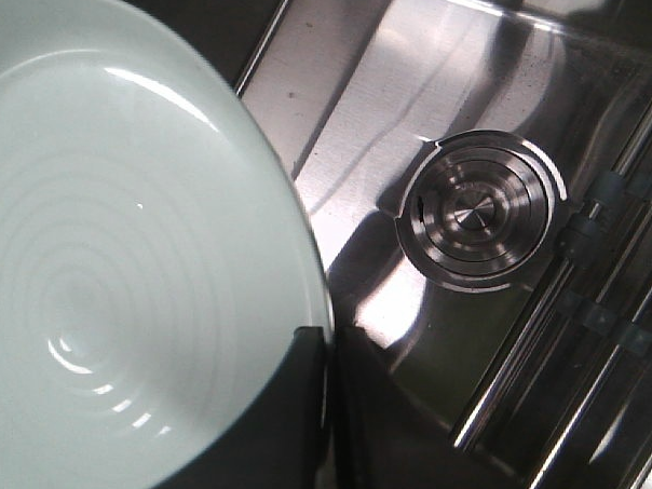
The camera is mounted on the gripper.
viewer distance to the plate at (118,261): 16 cm.
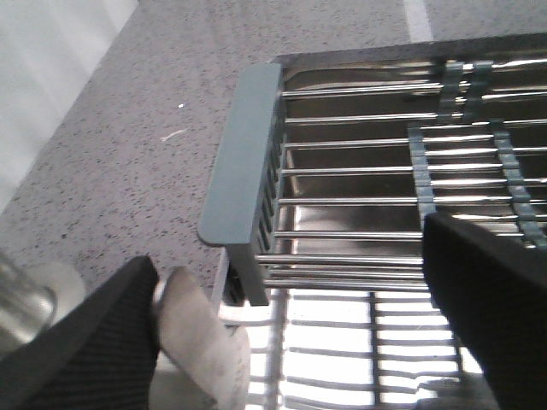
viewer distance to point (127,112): 38 cm.
